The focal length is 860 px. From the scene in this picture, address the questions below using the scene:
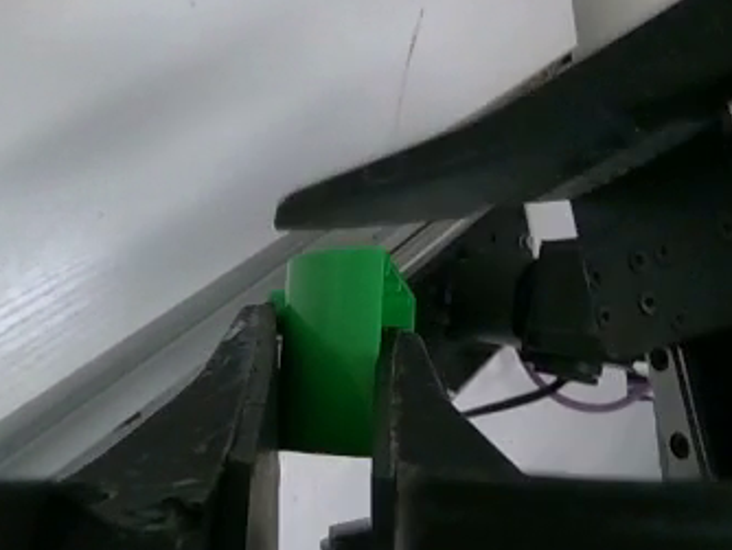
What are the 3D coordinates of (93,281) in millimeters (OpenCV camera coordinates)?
(-127, 3, 401)

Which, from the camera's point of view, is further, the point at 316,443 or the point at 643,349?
the point at 643,349

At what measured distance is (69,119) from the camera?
0.382 meters

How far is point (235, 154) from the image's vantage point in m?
0.458

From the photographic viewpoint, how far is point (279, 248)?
19.52 inches

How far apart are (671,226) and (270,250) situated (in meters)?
0.331

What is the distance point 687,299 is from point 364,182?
72 millimetres

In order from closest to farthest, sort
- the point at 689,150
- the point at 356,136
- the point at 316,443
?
the point at 316,443 → the point at 689,150 → the point at 356,136

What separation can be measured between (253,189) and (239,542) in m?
0.391

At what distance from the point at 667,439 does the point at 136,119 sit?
0.300 m

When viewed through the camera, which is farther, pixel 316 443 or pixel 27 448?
pixel 27 448

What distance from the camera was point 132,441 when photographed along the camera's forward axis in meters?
0.092

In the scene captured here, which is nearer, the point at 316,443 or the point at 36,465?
the point at 316,443

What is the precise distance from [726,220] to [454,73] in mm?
457

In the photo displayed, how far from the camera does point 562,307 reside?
0.530 metres

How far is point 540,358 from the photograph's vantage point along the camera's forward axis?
548mm

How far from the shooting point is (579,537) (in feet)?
0.106

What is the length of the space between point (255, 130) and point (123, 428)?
17.1 cm

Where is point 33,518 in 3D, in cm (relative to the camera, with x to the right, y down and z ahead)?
(-1.6, 1.1, 4.1)

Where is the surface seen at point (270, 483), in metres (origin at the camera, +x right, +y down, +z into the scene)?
(-0.013, 0.028, 0.118)

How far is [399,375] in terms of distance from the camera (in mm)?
115

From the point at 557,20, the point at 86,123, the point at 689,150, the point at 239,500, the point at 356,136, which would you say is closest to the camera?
the point at 239,500

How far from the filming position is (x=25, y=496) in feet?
0.134
